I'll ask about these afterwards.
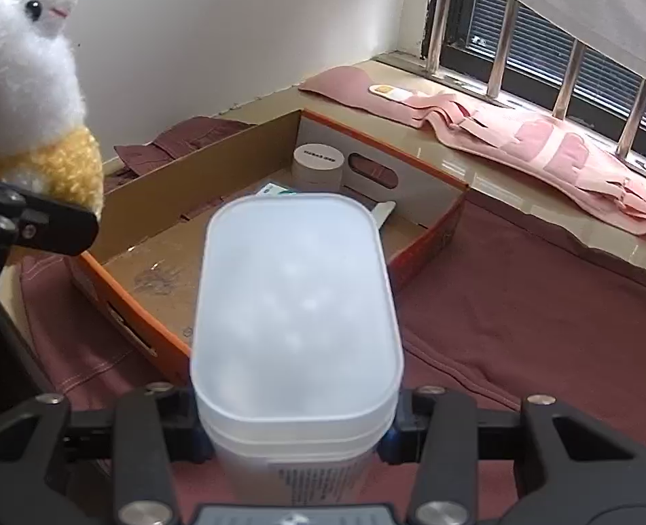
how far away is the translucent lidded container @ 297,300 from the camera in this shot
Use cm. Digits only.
9.9
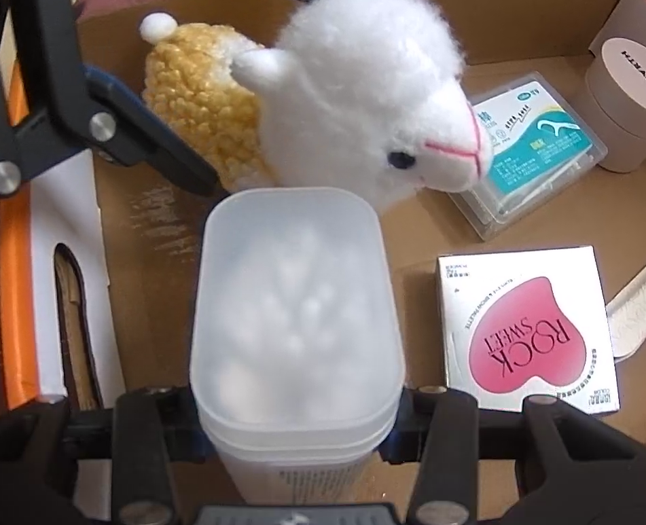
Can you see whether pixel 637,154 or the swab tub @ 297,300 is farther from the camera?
pixel 637,154
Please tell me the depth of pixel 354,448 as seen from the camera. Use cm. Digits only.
8.6
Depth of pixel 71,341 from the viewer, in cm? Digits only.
15.3
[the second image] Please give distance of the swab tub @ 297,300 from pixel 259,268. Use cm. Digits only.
1.2
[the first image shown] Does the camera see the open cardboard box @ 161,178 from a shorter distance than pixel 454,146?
yep
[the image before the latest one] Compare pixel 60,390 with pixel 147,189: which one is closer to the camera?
pixel 60,390
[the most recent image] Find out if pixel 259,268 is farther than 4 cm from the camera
yep
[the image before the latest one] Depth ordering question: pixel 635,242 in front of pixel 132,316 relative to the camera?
nope
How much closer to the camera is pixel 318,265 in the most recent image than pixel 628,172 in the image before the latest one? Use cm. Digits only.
61.8
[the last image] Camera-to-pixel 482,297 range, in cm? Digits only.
18.0
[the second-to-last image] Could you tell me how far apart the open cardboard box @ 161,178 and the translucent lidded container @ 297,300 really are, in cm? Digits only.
39.5
